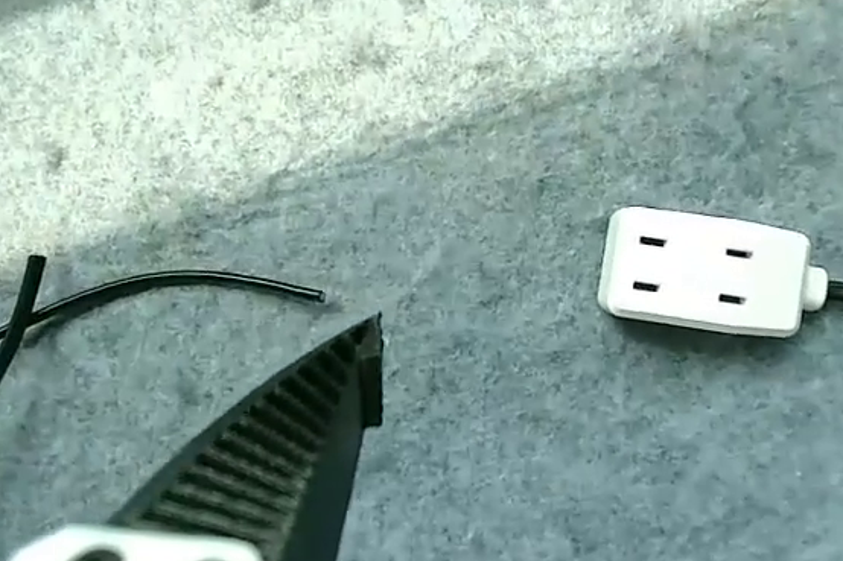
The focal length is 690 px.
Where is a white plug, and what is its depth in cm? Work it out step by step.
Position in the image: (685, 269)
Endpoints: (605, 257), (824, 290)
Size in the image = sqrt((824 - 605)**2 + (290 - 257)**2) = 221 px
Physical size ~ 5.5 cm
Depth = focal length * physical size / size in the image = 690 * 5.5 / 221 = 17.2 cm
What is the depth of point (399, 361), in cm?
19.6
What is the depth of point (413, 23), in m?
0.201
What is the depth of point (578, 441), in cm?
18.9
